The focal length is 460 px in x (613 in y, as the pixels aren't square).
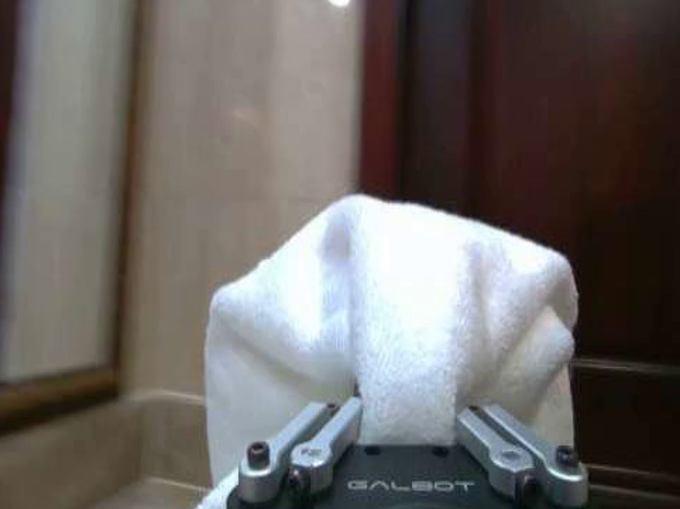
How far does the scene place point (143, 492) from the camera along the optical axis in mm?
792

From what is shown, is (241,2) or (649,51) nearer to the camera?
(649,51)

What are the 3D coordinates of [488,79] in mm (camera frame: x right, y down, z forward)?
(271, -239, 812)

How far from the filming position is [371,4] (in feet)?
2.565

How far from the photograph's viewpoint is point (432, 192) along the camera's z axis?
82.7 cm

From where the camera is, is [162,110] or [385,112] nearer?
[385,112]

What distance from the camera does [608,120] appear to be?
75.0cm

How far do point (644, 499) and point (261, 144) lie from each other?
787 mm

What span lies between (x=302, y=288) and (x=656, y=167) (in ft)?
2.450

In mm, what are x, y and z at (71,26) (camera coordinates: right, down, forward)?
(-558, -358, 988)

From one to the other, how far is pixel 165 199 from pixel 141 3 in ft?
0.854

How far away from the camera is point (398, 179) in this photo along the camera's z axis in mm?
769

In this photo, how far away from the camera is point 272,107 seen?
2.788 feet

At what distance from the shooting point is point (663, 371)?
27.71 inches

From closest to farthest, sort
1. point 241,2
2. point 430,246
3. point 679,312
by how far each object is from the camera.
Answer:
point 430,246
point 679,312
point 241,2

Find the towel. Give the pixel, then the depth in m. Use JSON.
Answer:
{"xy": [395, 309], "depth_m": 0.185}

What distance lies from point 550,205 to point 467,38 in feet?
0.902

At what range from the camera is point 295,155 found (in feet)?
2.717
